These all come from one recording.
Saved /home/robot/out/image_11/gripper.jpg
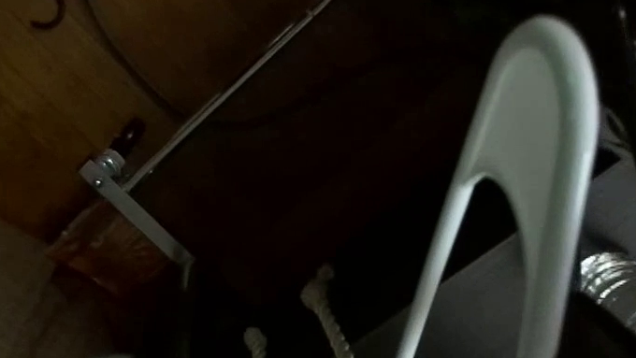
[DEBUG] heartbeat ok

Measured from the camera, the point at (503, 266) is 50 cm away.
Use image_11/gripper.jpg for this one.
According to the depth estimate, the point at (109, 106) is 86 cm from the camera.
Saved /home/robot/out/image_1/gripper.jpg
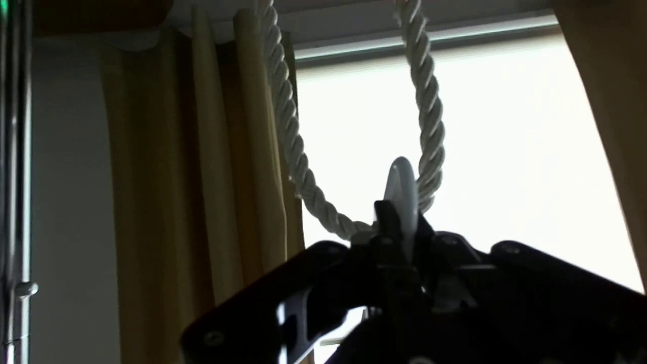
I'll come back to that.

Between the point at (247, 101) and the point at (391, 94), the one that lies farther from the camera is the point at (391, 94).
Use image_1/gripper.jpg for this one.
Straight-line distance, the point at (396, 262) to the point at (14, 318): 26 cm.
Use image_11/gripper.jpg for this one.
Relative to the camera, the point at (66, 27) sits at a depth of 82 cm.
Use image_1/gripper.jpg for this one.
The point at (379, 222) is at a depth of 15 cm.
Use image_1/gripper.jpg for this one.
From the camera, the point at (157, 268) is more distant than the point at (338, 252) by 92 cm.
